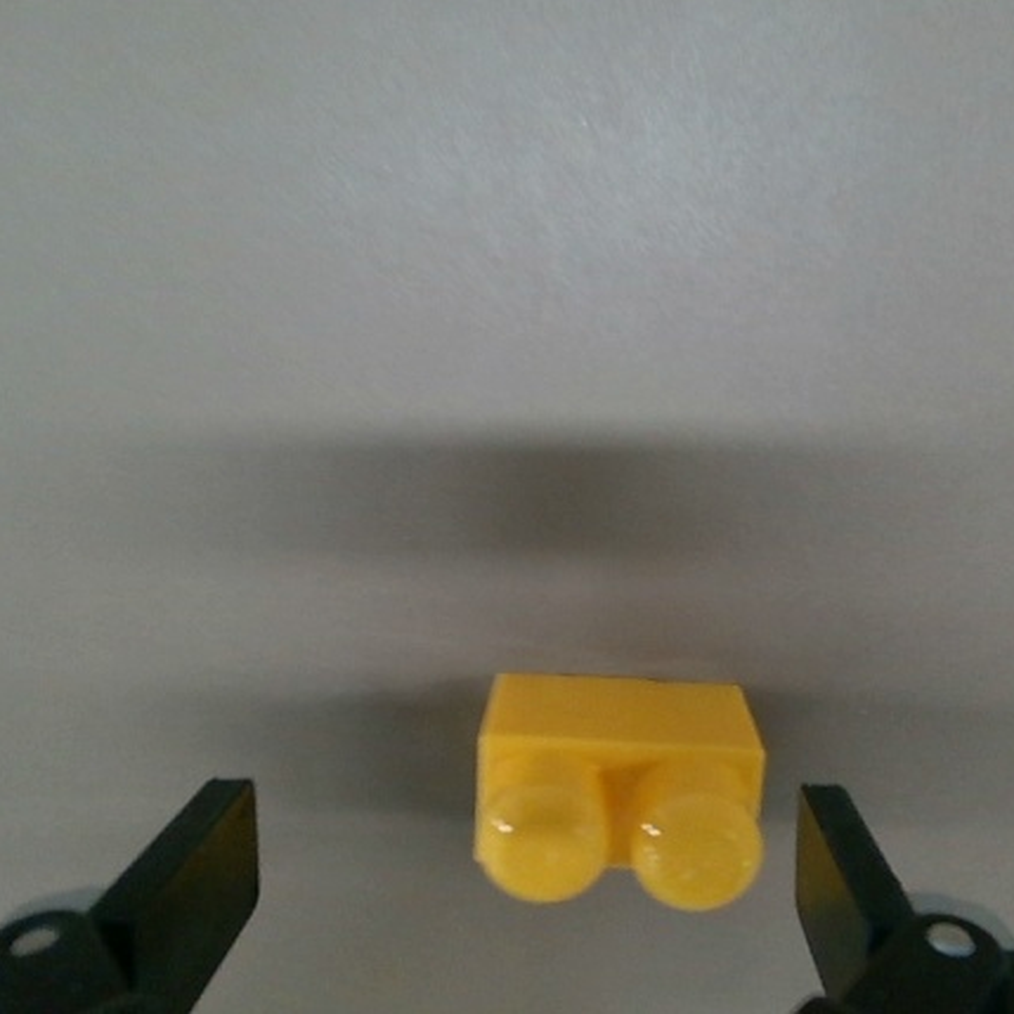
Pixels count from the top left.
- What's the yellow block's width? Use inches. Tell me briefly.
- That'd be about 2.5 inches.
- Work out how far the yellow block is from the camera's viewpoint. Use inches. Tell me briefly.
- About 8.0 inches.
